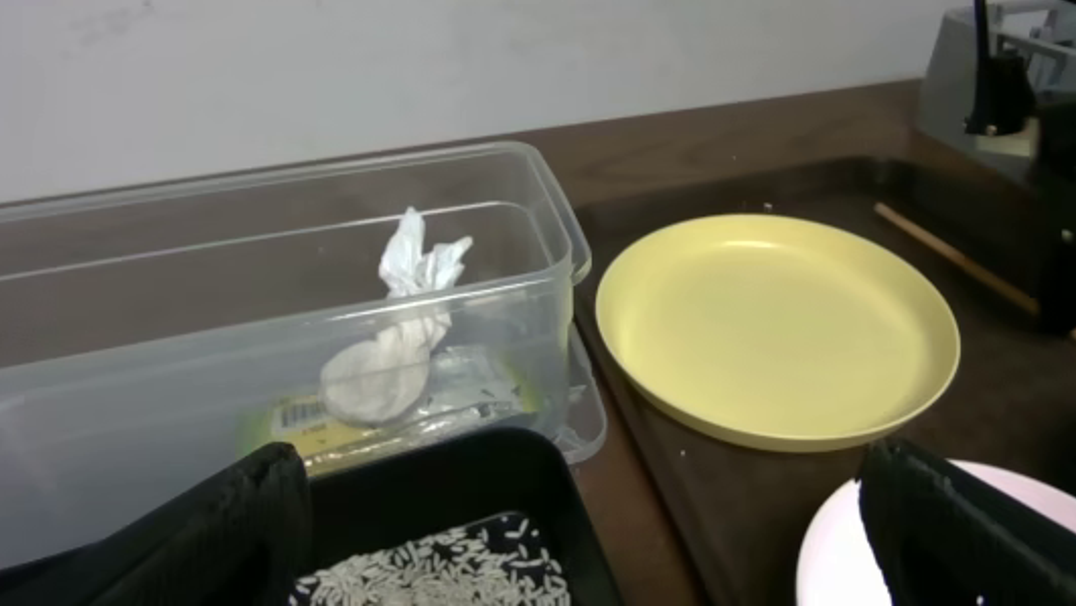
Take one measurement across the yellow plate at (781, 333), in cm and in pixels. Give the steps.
Physical span ≈ 17.9 cm
Edge pixels: (599, 298), (955, 369)
Span in pixels = sqrt((955 - 599)^2 + (369 - 298)^2) = 363 px
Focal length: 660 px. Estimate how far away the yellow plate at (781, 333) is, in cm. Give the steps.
Distance from the camera = focal length * physical span / span in pixels = 660 * 17.9 / 363 = 32.5 cm
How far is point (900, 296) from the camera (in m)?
0.365
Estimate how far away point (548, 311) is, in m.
0.257
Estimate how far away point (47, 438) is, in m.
0.226
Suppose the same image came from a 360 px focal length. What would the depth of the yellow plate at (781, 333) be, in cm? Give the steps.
Distance from the camera = focal length * physical span / span in pixels = 360 * 17.9 / 363 = 17.8 cm
